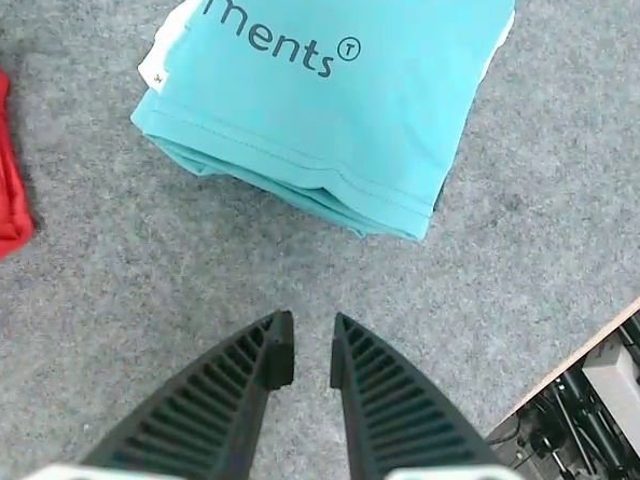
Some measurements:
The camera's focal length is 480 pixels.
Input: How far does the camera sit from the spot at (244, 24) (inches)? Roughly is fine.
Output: 9 in
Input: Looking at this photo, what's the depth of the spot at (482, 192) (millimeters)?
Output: 308 mm
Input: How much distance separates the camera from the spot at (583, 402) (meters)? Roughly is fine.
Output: 1.00 m
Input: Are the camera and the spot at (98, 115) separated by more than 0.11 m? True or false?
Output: True
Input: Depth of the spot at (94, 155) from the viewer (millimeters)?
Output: 269 mm
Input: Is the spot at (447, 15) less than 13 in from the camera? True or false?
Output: True
